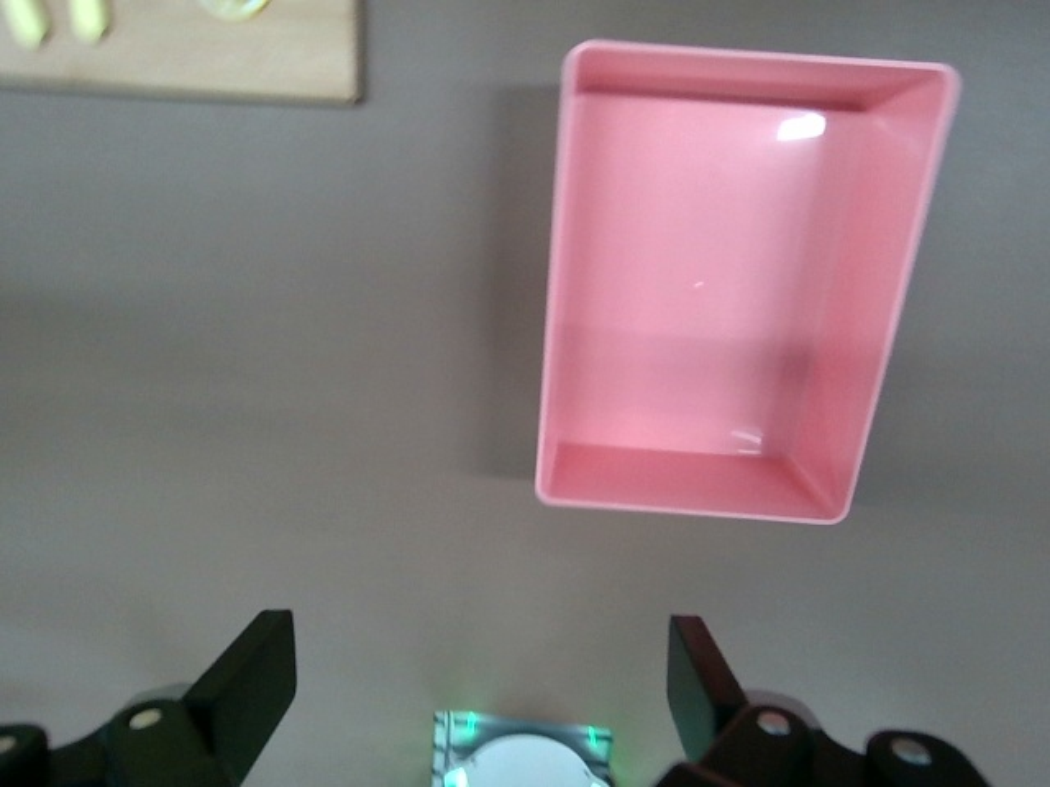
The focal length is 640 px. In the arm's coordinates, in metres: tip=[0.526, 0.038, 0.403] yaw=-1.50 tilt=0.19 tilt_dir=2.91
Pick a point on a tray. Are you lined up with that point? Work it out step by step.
Tray: pixel (742, 192)
Going straight down, the gripper lands at: (537, 327)
Gap right in the picture ≈ 0.164 m
Gap up in the picture ≈ 0.109 m
Picture right, in the arm's axes = (cos(yaw), sin(yaw)) = (cos(-1.50), sin(-1.50)) = (0.071, -0.997)
Picture up, in the arm's axes = (-sin(yaw), cos(yaw)) = (0.997, 0.071)
Move = gap right · picture right + gap up · picture up = 0.164 · (0.071, -0.997) + 0.109 · (0.997, 0.071) = (0.120, -0.156) m
Goal = tip + move = (0.526, 0.038) + (0.120, -0.156) = (0.646, -0.118) m
Distance to move = √(0.120² + (-0.156)²) = 0.197 m
Lined up (within 0.02 m)? 0.197 ≥ 0.02, so no
